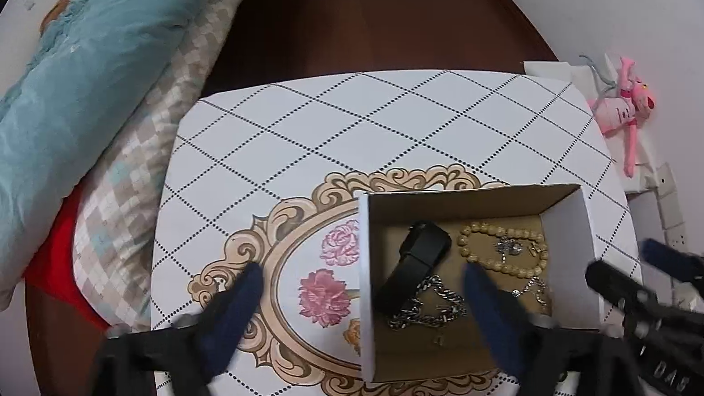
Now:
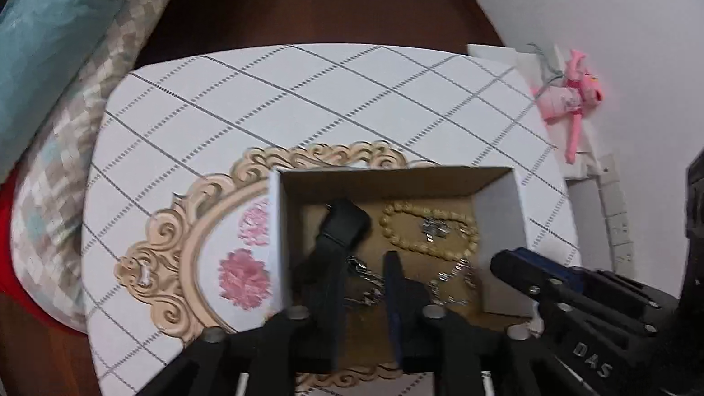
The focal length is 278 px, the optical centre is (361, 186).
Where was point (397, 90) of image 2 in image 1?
[467, 114]
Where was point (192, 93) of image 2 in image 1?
[267, 120]
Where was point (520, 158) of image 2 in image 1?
[584, 174]
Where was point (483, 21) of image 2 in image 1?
[534, 35]
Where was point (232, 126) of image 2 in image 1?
[311, 152]
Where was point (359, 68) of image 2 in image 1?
[429, 94]
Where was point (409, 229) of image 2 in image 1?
[484, 248]
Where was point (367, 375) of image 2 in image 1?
[438, 391]
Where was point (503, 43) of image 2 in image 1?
[556, 57]
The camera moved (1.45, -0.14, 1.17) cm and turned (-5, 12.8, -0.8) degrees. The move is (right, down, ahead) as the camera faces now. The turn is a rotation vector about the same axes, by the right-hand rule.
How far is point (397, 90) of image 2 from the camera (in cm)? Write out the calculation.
In image 1: (467, 114)
Lens distortion: too large to triangulate
Depth ≈ 28.1 cm
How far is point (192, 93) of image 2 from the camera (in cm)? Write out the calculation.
In image 1: (267, 120)
Lens distortion: too large to triangulate
Depth ≈ 24.0 cm
